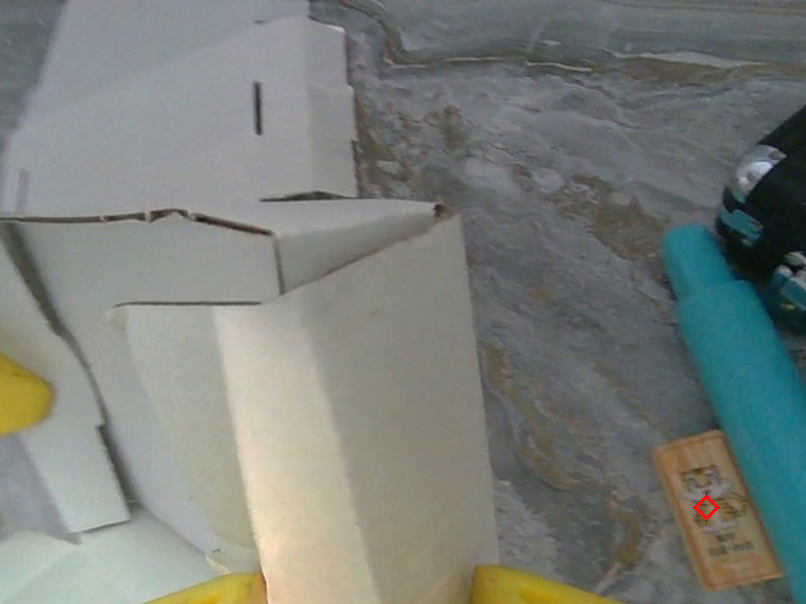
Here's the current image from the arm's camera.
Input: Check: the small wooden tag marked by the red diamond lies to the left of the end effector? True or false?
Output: false
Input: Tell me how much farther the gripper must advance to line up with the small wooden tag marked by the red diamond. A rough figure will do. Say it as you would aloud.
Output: one hundred twenty-five millimetres
